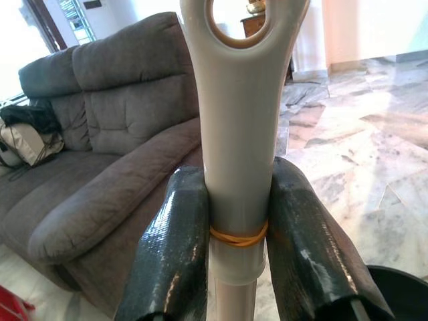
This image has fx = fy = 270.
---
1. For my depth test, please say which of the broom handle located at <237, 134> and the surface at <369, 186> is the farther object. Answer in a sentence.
Of the broom handle located at <237, 134> and the surface at <369, 186>, the more distant from the viewpoint is the surface at <369, 186>.
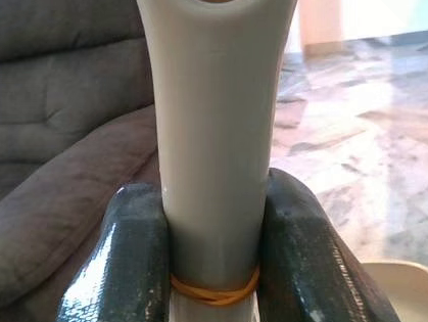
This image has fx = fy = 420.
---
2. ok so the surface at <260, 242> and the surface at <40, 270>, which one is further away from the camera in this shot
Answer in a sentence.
Of the surface at <260, 242> and the surface at <40, 270>, the more remote from the camera is the surface at <40, 270>.
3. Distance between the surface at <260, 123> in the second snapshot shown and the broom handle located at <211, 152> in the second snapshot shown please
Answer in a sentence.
The surface at <260, 123> in the second snapshot shown and the broom handle located at <211, 152> in the second snapshot shown sit about 1 centimeter from each other.
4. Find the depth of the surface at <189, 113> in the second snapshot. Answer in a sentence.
The surface at <189, 113> in the second snapshot is at a depth of 7 centimeters.
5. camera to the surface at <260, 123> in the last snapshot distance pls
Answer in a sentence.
The surface at <260, 123> in the last snapshot sits 7 centimeters from the camera.
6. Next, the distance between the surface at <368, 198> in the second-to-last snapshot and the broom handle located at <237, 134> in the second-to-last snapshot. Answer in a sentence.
The surface at <368, 198> in the second-to-last snapshot and the broom handle located at <237, 134> in the second-to-last snapshot sit about 122 centimeters from each other.
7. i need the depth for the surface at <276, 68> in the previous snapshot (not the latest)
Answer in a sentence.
The range from the camera to the surface at <276, 68> in the previous snapshot (not the latest) is 6 centimeters.
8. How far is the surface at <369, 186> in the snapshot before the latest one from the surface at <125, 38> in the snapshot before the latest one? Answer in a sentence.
Measured in 3D, the distance from the surface at <369, 186> in the snapshot before the latest one to the surface at <125, 38> in the snapshot before the latest one is 114 centimeters.
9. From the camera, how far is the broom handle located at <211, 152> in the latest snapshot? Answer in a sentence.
The distance between the lens and the broom handle located at <211, 152> in the latest snapshot is 7 centimeters.
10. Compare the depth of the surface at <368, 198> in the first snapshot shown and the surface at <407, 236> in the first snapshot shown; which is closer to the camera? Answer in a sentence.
Between the surface at <368, 198> in the first snapshot shown and the surface at <407, 236> in the first snapshot shown, the lens is nearest to the surface at <407, 236> in the first snapshot shown.
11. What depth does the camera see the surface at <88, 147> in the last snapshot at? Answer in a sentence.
Seen from the camera, the surface at <88, 147> in the last snapshot lies at a depth of 90 centimeters.
